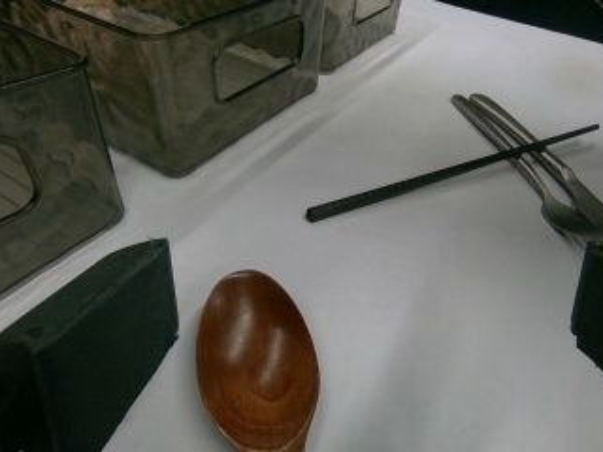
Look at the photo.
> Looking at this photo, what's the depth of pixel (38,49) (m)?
Its depth is about 0.175m.
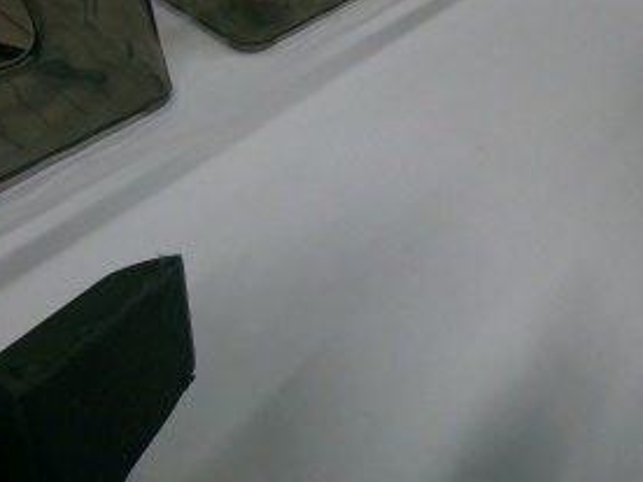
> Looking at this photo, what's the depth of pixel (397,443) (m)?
Its depth is about 0.116m.
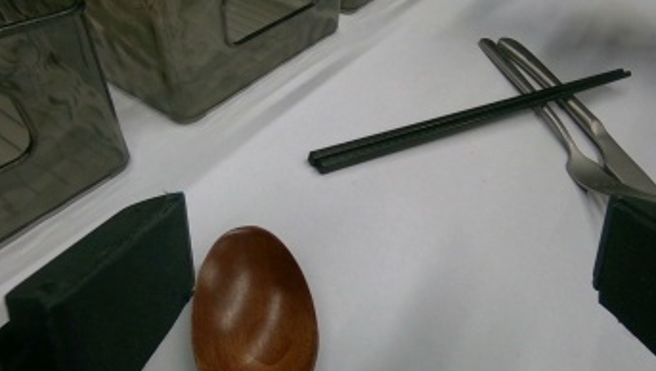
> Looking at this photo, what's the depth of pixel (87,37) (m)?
Its depth is about 0.158m.
